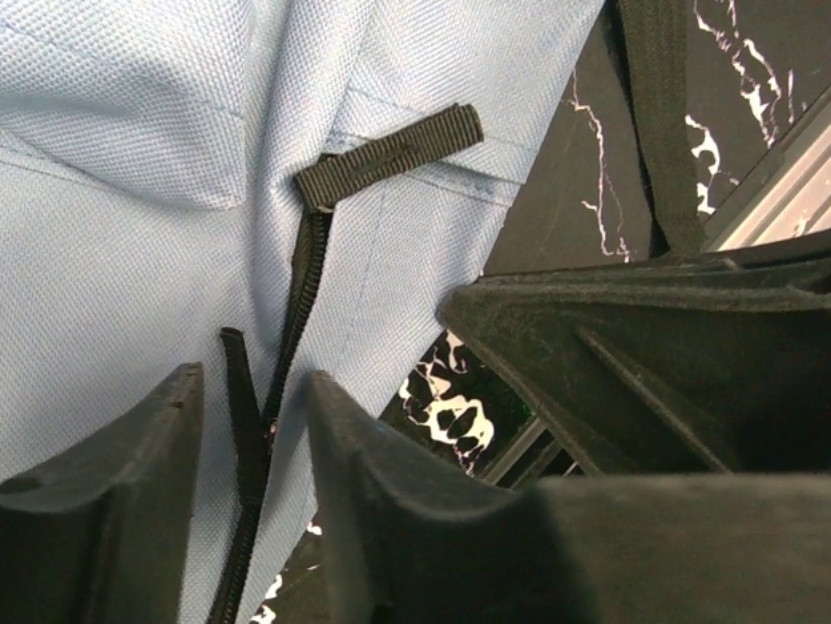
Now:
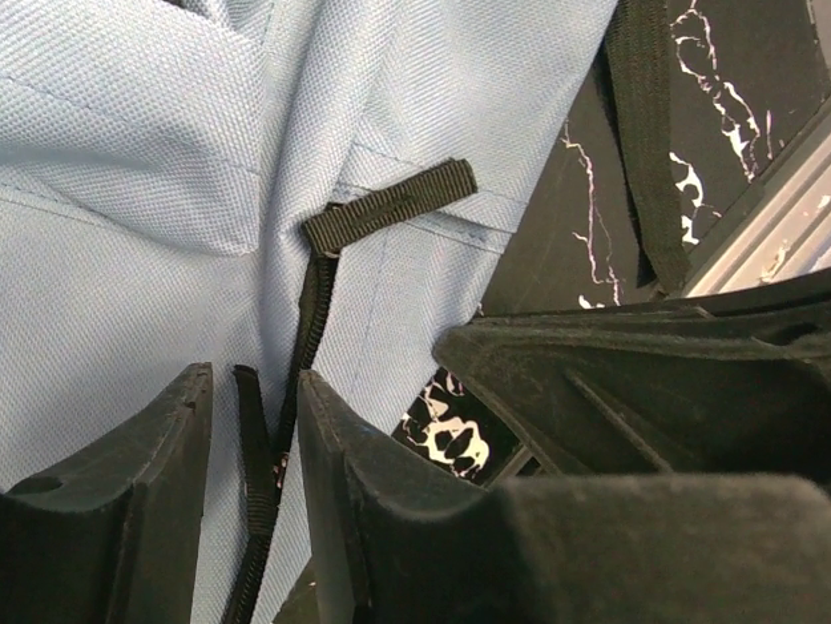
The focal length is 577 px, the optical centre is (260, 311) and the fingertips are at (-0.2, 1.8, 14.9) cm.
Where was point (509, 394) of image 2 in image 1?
[518, 357]
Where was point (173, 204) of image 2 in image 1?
[153, 154]
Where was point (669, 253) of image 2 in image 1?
[683, 223]
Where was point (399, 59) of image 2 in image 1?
out of view
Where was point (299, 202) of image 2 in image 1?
[290, 153]
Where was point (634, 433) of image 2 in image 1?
[652, 395]
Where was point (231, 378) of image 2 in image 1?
[219, 341]
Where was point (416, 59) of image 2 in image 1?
out of view
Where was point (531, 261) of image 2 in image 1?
[537, 231]
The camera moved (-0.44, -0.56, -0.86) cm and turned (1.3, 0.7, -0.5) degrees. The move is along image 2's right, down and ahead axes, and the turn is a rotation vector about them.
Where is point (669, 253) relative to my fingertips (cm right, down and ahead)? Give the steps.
In image 1: (683, 223)
Lens distortion: small, but the point shifts too little to triangulate reliably
Estimated depth ≈ 28.1 cm
Right of the camera ≈ 20.2 cm
Down from the camera ≈ -2.9 cm
From the fingertips = (right, down, depth) - fingertips = (20.2, -2.9, 28.1) - (-0.2, 1.8, 14.9) = (20.4, -4.7, 13.2) cm
Between the fingers? no
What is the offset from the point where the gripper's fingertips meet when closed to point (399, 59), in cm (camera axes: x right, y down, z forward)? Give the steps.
In image 1: out of view, so can't triangulate
Estimated depth ≈ 14.9 cm
Right of the camera = (x - centre x) × depth / focal length = (399 - 260) × 14.9 / 577 = 3.6 cm
Down from the camera = (y - centre y) × depth / focal length = (59 - 311) × 14.9 / 577 = -6.5 cm
From the fingertips = (right, down, depth) - fingertips = (3.6, -6.5, 14.9) - (-0.2, 1.8, 14.9) = (3.8, -8.3, 0.0) cm
Between the fingers? no
